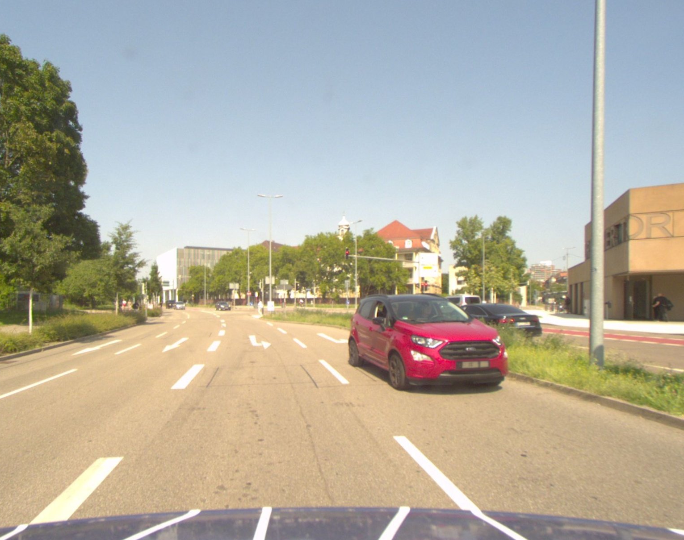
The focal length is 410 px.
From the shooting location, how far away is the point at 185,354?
12.2 meters

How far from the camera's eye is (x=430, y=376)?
660cm

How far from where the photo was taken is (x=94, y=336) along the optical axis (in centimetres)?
1738

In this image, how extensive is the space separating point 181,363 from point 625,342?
51.2 ft

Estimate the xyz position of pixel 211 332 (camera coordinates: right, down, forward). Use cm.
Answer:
(-699, 331, 2049)

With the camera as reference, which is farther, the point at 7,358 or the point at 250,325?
the point at 250,325

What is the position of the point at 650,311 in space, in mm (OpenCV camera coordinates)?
(18556, 2765, 29183)

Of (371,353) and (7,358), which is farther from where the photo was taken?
(7,358)

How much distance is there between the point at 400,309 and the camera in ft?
27.4

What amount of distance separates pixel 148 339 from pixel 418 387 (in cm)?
1448

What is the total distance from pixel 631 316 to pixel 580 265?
13.8 m

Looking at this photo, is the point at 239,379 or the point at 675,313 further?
the point at 675,313

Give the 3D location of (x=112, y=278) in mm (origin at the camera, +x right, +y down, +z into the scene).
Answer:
(-14835, 505, 23939)

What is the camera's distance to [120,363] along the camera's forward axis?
10.3m

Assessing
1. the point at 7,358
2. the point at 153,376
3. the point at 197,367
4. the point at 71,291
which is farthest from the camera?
the point at 71,291

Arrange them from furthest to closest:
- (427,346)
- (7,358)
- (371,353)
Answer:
1. (7,358)
2. (371,353)
3. (427,346)

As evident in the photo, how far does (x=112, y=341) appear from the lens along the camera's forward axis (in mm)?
16052

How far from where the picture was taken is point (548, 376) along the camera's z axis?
24.1 ft

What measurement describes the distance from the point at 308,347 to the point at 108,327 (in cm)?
1263

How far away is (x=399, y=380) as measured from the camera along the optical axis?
6774 mm

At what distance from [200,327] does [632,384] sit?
839 inches

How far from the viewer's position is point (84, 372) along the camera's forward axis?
9.03 m

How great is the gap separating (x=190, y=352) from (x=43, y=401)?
6.37 metres
